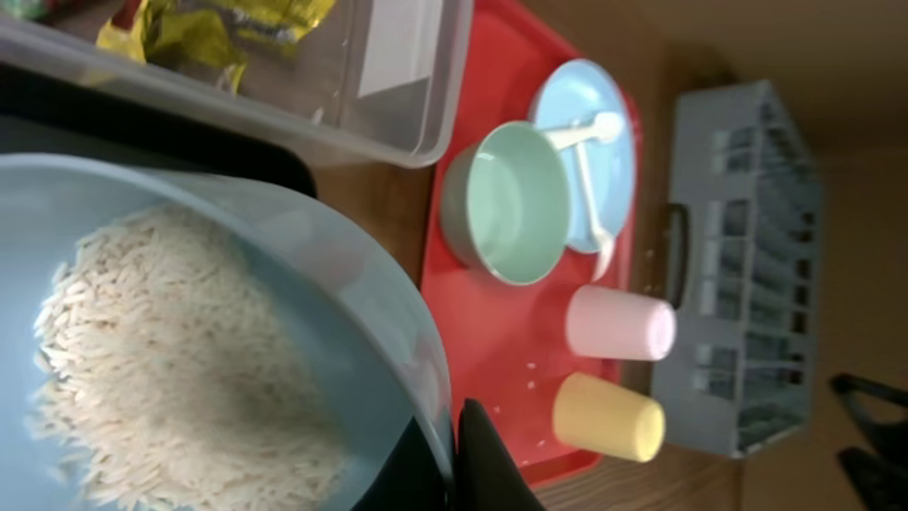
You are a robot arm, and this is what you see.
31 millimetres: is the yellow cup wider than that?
yep

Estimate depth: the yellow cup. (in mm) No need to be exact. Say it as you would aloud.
four hundred twelve millimetres

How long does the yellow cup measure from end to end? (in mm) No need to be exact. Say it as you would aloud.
ninety-nine millimetres

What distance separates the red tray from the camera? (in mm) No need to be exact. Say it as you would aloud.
three hundred eighty-nine millimetres

